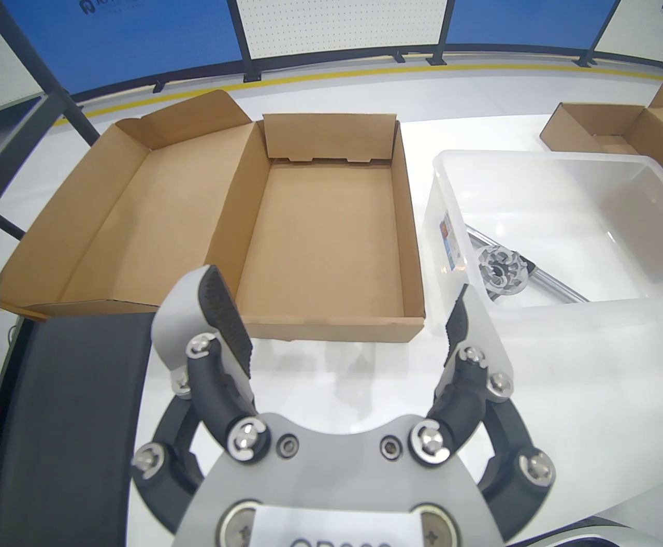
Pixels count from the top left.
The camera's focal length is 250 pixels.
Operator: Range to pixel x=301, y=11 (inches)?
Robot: Its depth is about 49 in.
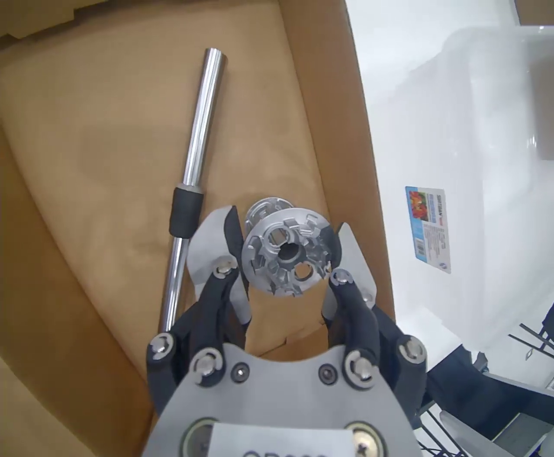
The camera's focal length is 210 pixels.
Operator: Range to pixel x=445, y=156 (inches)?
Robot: Its depth is about 8 in.
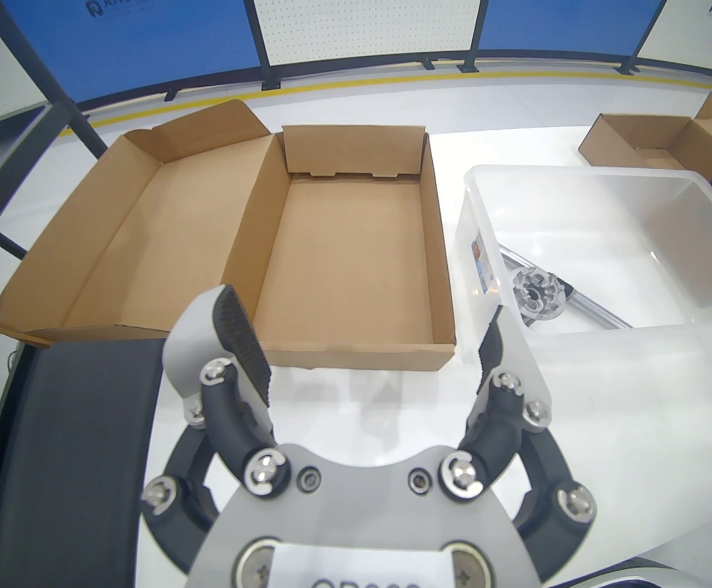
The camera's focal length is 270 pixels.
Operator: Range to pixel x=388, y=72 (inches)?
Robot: Its depth is about 59 in.
